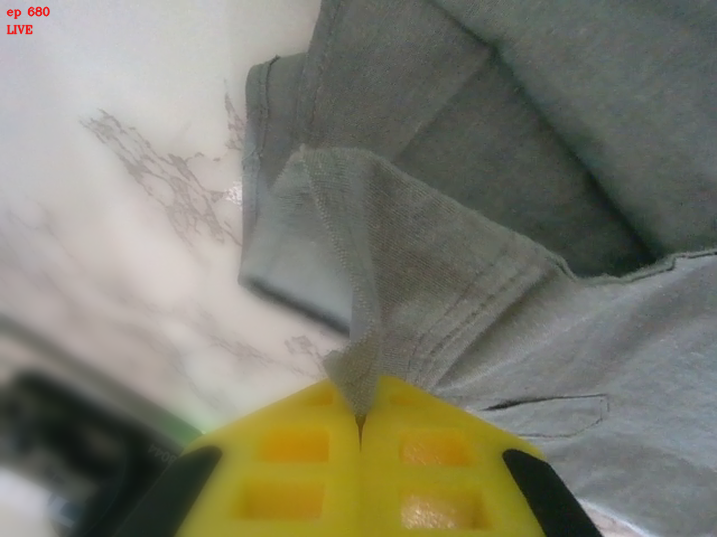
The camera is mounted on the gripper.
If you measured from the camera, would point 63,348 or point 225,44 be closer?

Point 225,44.

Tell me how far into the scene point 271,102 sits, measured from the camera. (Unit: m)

0.127 m.

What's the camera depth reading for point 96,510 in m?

0.213 m.

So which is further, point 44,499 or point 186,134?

Point 44,499.

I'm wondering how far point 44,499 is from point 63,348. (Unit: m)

0.130 m.

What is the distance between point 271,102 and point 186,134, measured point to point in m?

0.051 m.

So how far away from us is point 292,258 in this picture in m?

0.149 m.

